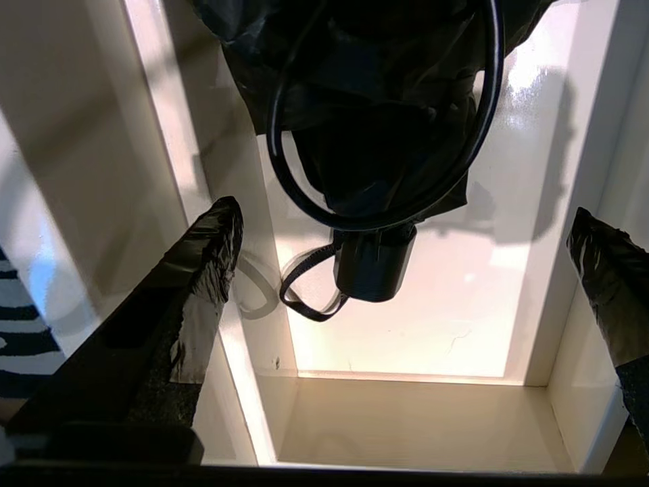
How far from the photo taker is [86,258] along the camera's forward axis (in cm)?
12.5

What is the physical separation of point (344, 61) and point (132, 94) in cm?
7.1

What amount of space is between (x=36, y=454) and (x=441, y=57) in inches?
4.71

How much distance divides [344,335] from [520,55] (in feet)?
0.631

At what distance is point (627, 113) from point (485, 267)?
10.4 centimetres

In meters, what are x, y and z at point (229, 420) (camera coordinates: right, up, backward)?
(-0.047, -0.088, -0.221)

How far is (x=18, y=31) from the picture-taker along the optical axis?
10.3cm

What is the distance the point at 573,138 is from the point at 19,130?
8.25 inches

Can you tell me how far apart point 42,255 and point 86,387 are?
65mm

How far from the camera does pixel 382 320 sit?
276 millimetres

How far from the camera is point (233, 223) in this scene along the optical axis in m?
0.123

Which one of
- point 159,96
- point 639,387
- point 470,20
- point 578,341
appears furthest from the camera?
point 578,341

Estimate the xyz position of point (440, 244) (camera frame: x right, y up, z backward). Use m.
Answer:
(0.065, -0.001, -0.239)

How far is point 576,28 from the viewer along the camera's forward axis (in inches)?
6.74

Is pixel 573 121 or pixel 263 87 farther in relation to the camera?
pixel 573 121

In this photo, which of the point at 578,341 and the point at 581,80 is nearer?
the point at 581,80

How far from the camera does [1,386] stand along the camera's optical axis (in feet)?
2.777

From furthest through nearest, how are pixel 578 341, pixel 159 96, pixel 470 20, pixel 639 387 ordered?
pixel 578 341 > pixel 159 96 > pixel 470 20 > pixel 639 387

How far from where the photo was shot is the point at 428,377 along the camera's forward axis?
298mm

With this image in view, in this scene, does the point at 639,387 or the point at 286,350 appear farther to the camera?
the point at 286,350

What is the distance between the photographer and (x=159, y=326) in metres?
0.082

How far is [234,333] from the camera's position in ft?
0.692

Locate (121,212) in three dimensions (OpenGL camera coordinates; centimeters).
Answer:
(-6.1, 1.0, -13.9)
